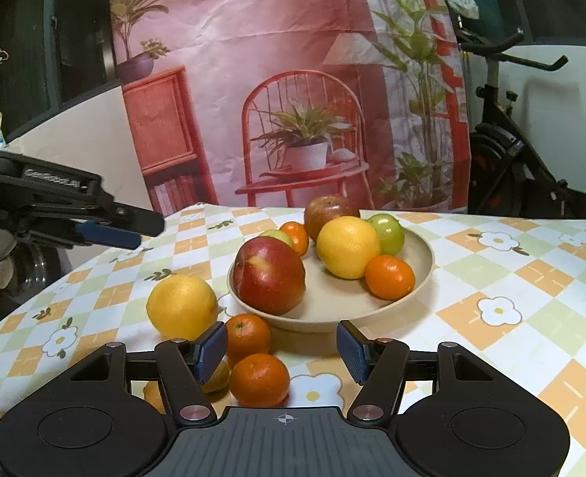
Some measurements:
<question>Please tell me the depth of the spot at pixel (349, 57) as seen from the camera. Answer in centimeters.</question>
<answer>84.4 centimeters</answer>
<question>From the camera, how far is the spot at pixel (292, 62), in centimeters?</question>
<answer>81.6 centimeters</answer>
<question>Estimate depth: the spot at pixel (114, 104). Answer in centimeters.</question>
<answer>96.4 centimeters</answer>
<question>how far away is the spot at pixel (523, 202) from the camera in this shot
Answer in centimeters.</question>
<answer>93.6 centimeters</answer>
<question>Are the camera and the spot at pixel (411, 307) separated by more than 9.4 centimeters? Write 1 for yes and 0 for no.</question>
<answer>1</answer>
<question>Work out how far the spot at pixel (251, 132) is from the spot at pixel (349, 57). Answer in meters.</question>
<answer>0.424 meters</answer>
